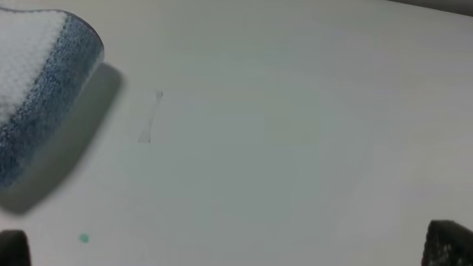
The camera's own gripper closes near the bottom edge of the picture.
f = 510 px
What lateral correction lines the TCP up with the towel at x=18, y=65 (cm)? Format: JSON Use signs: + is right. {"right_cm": -16.0}
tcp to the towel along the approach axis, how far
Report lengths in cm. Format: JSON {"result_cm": 31.3}
